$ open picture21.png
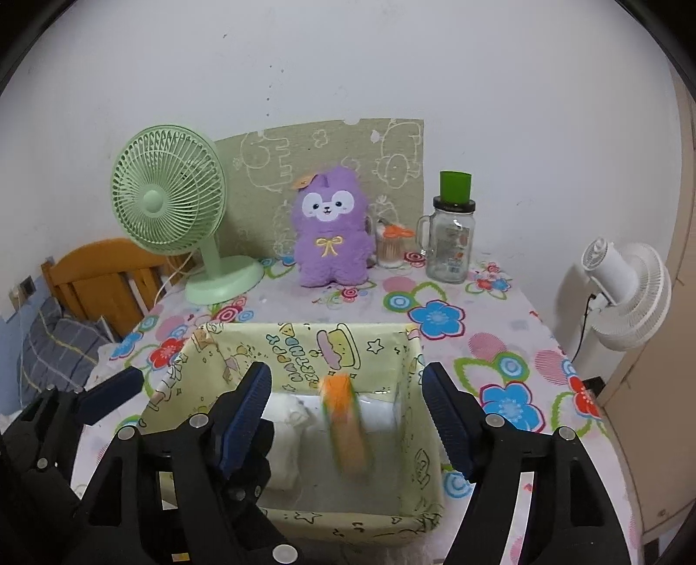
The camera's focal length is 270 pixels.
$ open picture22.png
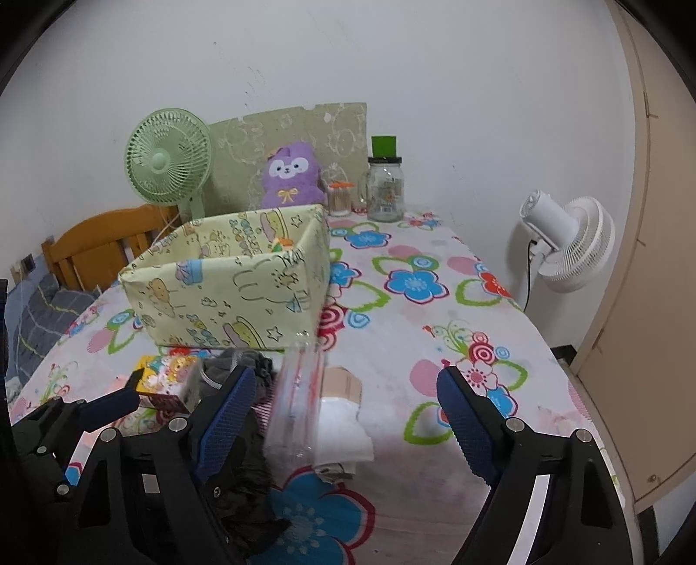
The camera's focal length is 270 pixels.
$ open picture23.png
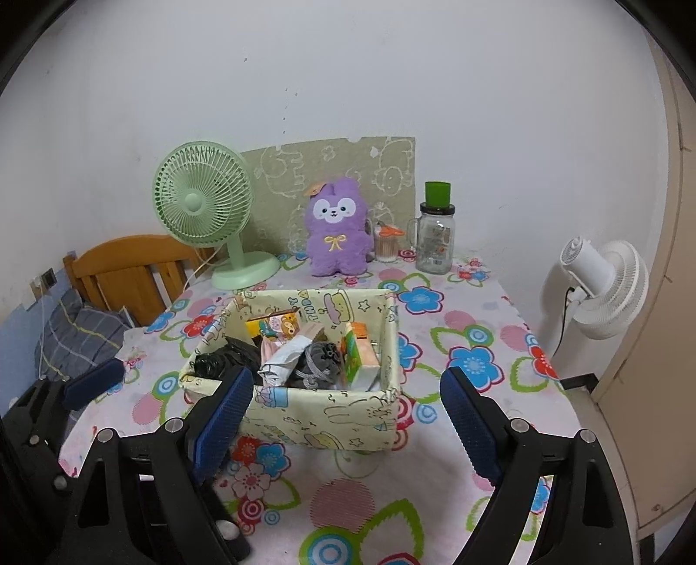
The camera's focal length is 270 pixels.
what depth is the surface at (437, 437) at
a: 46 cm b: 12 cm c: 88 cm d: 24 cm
d
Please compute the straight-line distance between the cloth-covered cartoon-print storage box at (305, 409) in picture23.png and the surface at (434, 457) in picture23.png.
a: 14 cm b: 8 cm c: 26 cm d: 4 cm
a
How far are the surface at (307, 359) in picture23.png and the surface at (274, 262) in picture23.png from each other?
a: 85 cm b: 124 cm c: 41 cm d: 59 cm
c
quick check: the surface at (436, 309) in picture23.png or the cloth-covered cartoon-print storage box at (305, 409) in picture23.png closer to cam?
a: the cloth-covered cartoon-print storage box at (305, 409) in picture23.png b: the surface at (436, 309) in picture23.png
a
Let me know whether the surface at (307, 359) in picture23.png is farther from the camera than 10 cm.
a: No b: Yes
b
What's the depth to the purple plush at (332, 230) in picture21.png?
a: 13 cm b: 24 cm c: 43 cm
c
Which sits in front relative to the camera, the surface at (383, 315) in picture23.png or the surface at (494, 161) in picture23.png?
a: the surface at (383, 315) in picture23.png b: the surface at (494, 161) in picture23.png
a
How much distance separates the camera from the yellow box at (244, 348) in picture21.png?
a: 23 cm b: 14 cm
a
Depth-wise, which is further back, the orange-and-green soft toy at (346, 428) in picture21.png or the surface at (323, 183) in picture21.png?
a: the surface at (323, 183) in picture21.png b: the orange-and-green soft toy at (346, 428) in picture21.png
a
